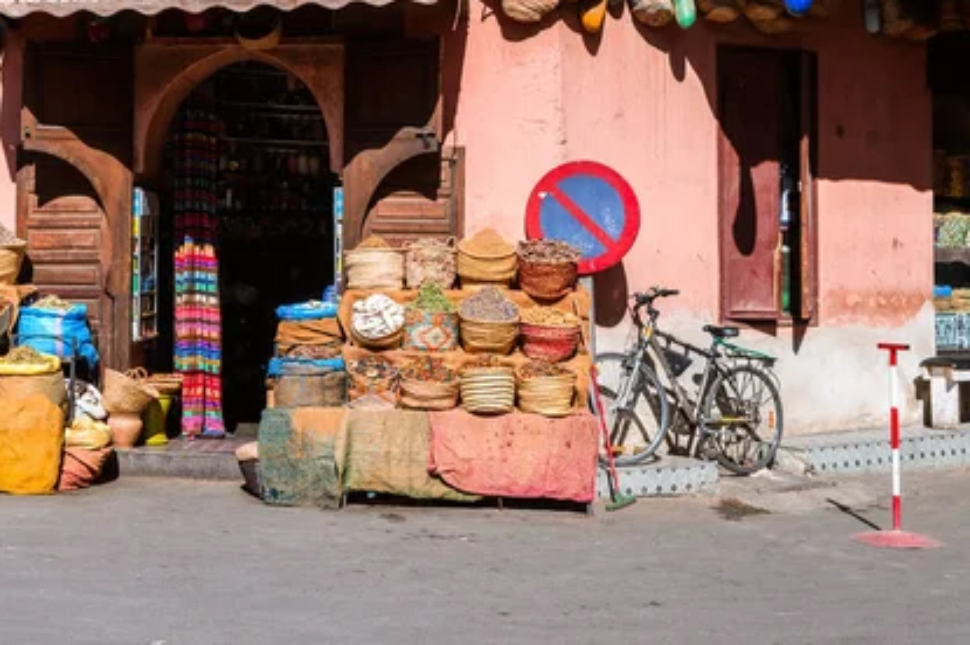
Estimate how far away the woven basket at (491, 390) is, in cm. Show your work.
Edge pixels: (459, 390), (516, 390)
True size: about 33.0 cm
Size in pixels = 516 - 459 = 57 px
Focal length: about 1650 px
Distance from the camera = focal length * true size / size in pixels = 1650 * 33.0 / 57 = 955.3 cm
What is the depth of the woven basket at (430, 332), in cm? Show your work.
Edge pixels: (404, 332), (458, 332)
True size: about 33.1 cm
Size in pixels = 458 - 404 = 54 px
Distance from the camera = focal length * true size / size in pixels = 1650 * 33.1 / 54 = 1011.4 cm
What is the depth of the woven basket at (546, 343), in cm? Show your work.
Edge pixels: (519, 339), (580, 342)
True size: about 36.6 cm
Size in pixels = sqrt((580 - 519)^2 + (342 - 339)^2) = 61 px
Distance from the camera = focal length * true size / size in pixels = 1650 * 36.6 / 61 = 990.0 cm
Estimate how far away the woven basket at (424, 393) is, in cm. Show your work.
Edge pixels: (397, 394), (458, 397)
True size: about 36.1 cm
Size in pixels = sqrt((458 - 397)^2 + (397 - 394)^2) = 61 px
Distance from the camera = focal length * true size / size in pixels = 1650 * 36.1 / 61 = 976.5 cm
